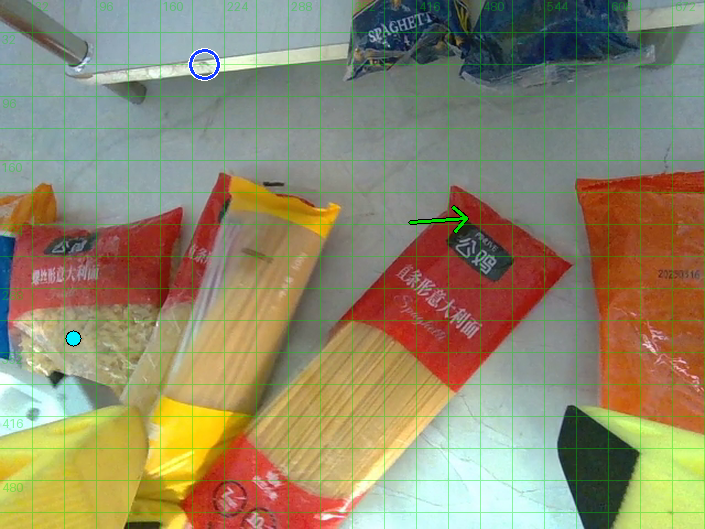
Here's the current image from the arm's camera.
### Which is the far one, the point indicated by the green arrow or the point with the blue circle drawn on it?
point with the blue circle drawn on it

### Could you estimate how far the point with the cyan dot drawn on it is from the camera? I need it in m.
0.362

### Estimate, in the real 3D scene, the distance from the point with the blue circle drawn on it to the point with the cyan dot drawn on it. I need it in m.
0.251

